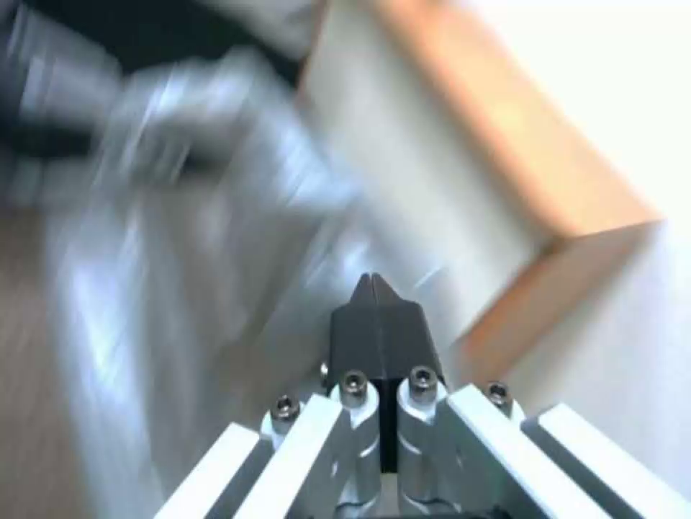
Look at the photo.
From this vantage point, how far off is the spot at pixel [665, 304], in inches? 19.0 in
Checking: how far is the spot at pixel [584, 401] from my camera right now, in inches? 22.7 in
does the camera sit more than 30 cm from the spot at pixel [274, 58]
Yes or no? Yes
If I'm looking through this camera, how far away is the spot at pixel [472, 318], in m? 0.352 m
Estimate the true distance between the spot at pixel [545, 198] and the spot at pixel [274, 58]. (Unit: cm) 44.1 cm
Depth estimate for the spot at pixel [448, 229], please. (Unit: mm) 362 mm
